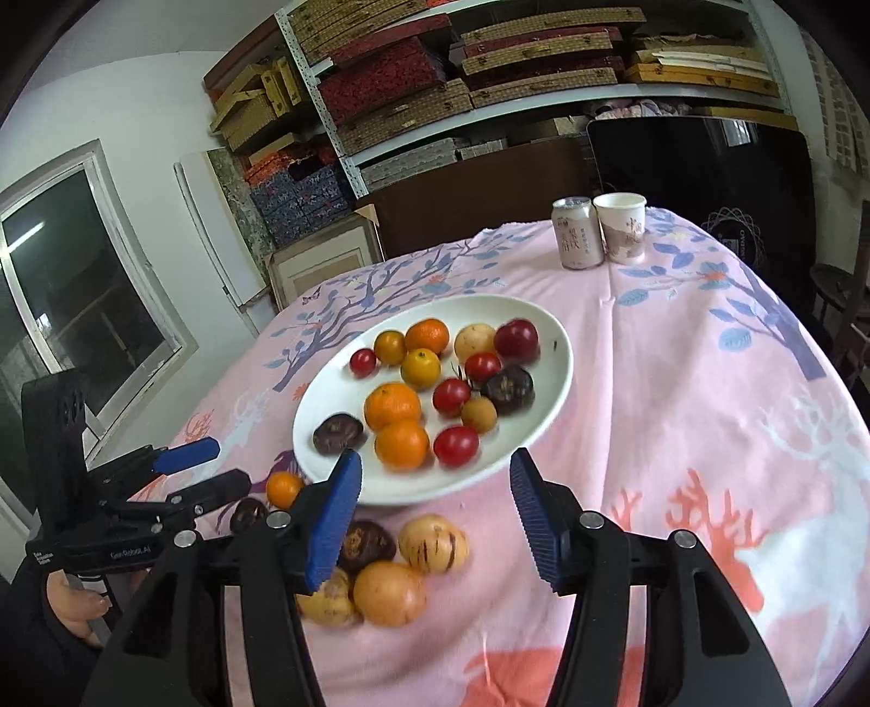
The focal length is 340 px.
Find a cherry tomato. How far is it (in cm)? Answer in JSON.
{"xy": [457, 442], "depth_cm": 21.9}
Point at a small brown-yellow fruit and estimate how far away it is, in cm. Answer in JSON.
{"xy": [433, 546], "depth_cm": 16.2}
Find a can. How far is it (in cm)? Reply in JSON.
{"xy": [575, 219], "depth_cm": 36.8}
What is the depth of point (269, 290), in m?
1.540
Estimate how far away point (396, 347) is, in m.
0.342
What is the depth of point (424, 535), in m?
0.167
